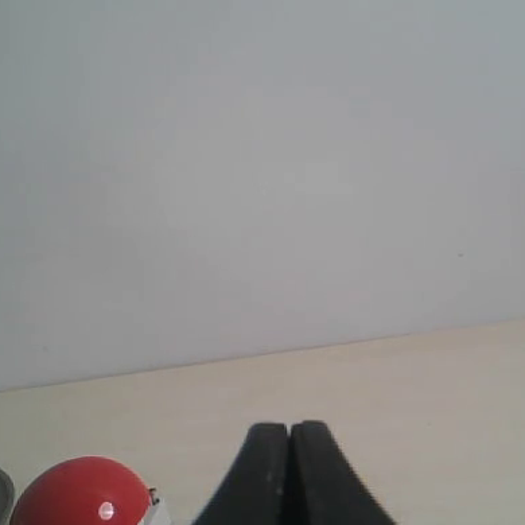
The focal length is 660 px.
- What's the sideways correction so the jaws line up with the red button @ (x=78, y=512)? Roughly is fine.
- 0.12 metres left, roughly.
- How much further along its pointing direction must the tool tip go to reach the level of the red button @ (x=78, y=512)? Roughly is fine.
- Roughly 0.23 metres ahead of the tips.
